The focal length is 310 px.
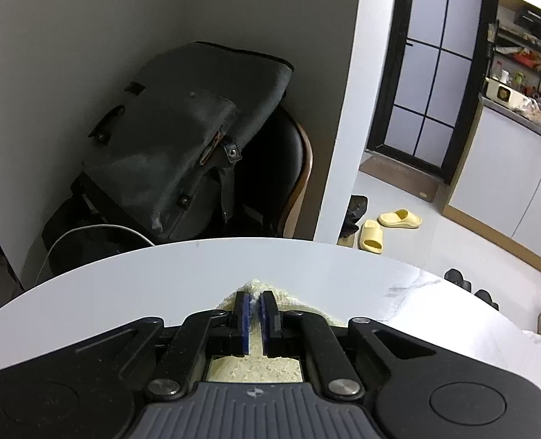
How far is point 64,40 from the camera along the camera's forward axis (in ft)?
1.46

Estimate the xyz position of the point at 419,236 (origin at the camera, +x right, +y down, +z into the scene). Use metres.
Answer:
(0.796, 0.090, 1.499)

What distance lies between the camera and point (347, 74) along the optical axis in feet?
1.72

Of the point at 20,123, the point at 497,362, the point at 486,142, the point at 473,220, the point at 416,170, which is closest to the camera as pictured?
the point at 497,362

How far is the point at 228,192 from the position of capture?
0.52m

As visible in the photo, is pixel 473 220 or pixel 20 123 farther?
pixel 473 220

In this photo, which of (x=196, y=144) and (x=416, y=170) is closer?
(x=196, y=144)

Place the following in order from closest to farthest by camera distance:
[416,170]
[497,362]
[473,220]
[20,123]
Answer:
[497,362] → [20,123] → [473,220] → [416,170]

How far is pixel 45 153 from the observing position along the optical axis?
0.53 metres

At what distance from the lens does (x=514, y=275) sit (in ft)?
4.24

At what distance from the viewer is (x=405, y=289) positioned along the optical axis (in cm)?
23.9

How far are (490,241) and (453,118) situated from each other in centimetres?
88.8

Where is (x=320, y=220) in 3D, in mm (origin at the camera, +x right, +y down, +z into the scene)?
(124, 2, 749)

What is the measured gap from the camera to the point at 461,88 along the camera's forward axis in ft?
5.46

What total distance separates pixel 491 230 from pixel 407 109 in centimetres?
105.1

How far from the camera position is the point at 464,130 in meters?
1.76

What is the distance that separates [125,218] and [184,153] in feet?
0.53

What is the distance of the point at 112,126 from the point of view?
21.24 inches

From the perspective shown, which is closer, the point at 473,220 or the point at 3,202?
the point at 3,202

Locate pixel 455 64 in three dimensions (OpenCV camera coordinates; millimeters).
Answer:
(1276, -1058, 1608)

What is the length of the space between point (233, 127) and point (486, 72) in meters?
1.89

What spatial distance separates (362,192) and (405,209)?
1.027 feet
